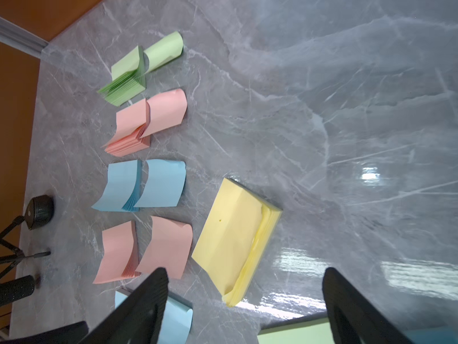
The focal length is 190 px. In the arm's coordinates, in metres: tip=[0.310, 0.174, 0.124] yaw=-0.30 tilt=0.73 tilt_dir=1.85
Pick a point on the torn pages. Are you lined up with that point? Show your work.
Torn pages: pixel (164, 250)
Going straight down, the gripper lands at: (296, 235)
Gap right in the picture ≈ -0.177 m
Gap up in the picture ≈ -0.033 m
Picture right, in the arm's axes = (cos(yaw), sin(yaw)) = (cos(-0.30), sin(-0.30)) = (0.955, -0.296)
Picture up, in the arm's axes = (-sin(yaw), cos(yaw)) = (0.296, 0.955)
Move = gap right × picture right + gap up × picture up = -0.177 × (0.955, -0.296) + (-0.033) × (0.296, 0.955) = (-0.179, 0.021) m
New position = tip + move = (0.310, 0.174) + (-0.179, 0.021) = (0.131, 0.195) m
Distance to move = √((-0.179)² + 0.021²) = 0.180 m
Lined up (within 0.02 m)? 0.180 ≥ 0.02, so no
